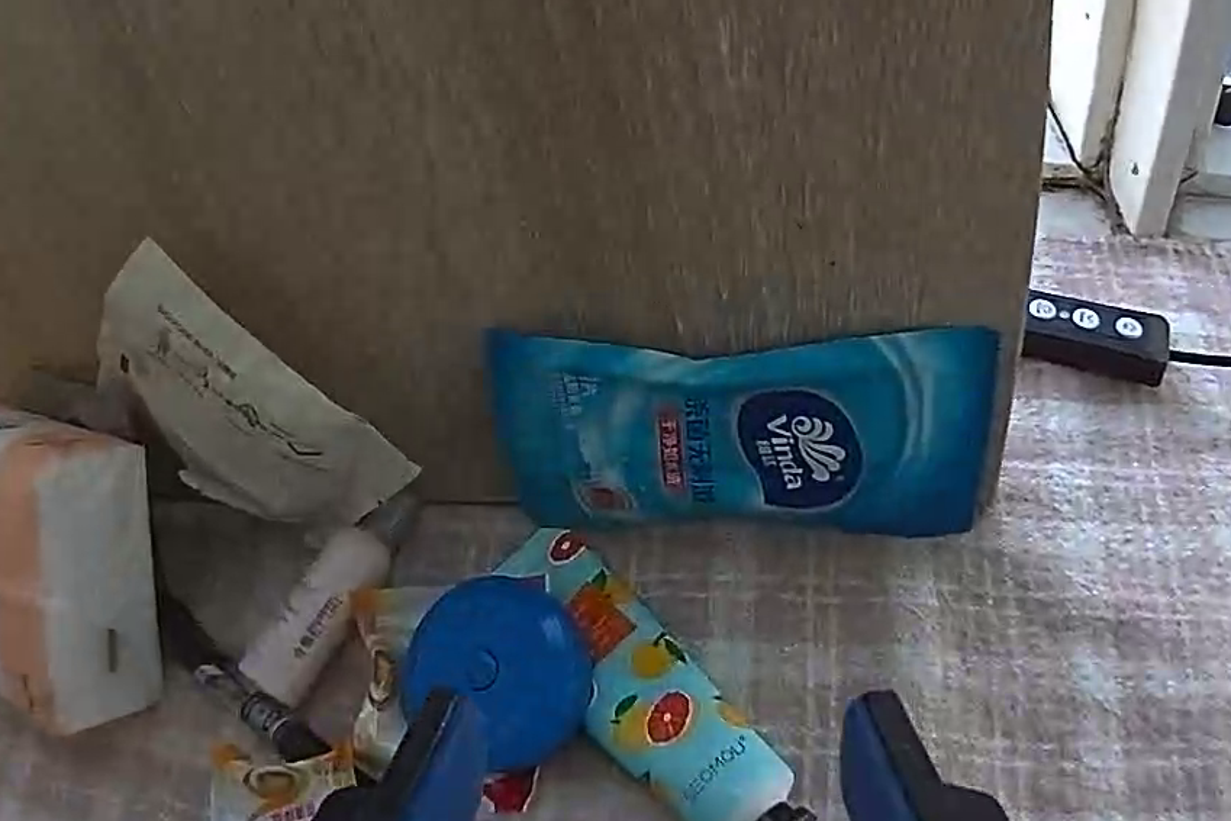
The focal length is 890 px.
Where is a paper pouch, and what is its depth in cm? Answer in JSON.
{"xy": [238, 389], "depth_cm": 20.8}
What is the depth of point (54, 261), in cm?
20.9
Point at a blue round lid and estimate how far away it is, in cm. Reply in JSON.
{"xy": [499, 672], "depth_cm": 21.2}
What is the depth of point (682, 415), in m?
0.214
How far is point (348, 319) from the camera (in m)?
0.213
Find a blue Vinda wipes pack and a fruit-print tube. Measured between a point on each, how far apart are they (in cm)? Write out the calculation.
Blue Vinda wipes pack: pixel (745, 432), depth ≈ 21.4 cm
Fruit-print tube: pixel (680, 723), depth ≈ 20.1 cm
Offset in the image plane ≈ 6.9 cm
Depth offset = 21.4 - 20.1 = 1.3 cm
Distance = √(offset in the image plane² + depth offset²) = √(6.9² + 1.3²) = 7.0 cm
